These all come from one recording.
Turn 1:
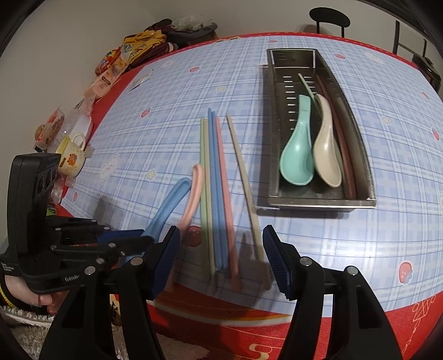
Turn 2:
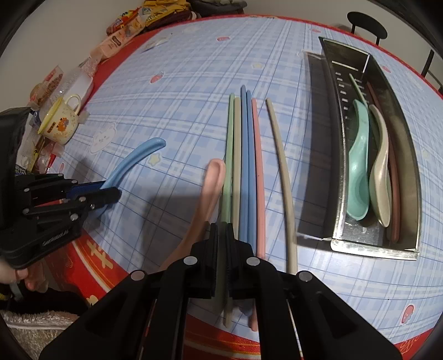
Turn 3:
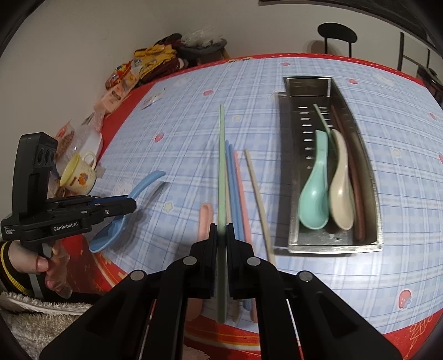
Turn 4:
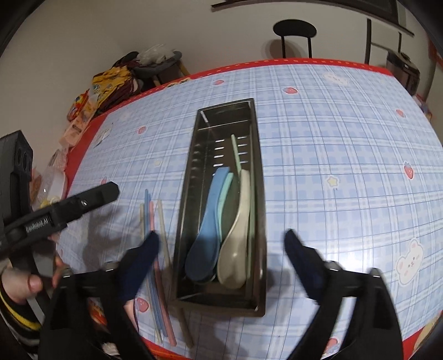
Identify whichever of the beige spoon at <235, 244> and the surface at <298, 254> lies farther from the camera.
The beige spoon at <235, 244>
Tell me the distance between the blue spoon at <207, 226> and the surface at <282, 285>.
108mm
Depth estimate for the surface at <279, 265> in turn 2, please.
117mm
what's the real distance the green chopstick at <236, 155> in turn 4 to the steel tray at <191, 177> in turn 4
75mm
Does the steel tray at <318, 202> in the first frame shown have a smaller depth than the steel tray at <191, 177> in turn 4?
Yep
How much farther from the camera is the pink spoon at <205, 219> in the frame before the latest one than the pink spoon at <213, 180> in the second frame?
67mm
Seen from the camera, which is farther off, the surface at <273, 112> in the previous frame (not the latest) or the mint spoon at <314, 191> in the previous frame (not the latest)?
The surface at <273, 112> in the previous frame (not the latest)
